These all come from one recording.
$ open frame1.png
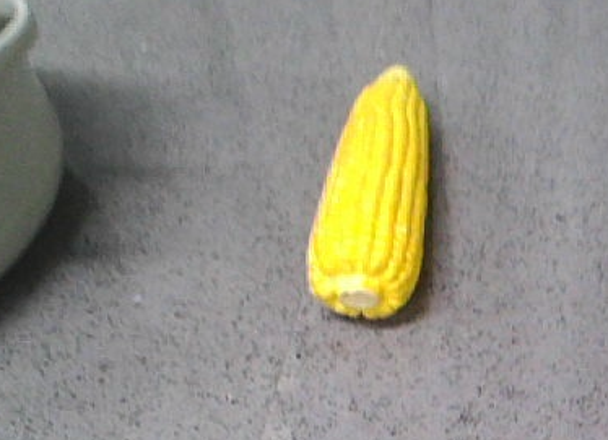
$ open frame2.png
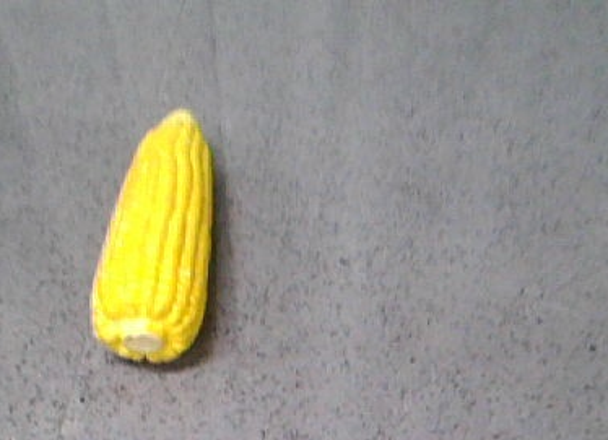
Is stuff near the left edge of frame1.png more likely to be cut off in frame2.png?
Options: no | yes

yes

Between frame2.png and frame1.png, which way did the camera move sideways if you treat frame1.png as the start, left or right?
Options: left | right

right

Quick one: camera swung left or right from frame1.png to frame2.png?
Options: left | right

right

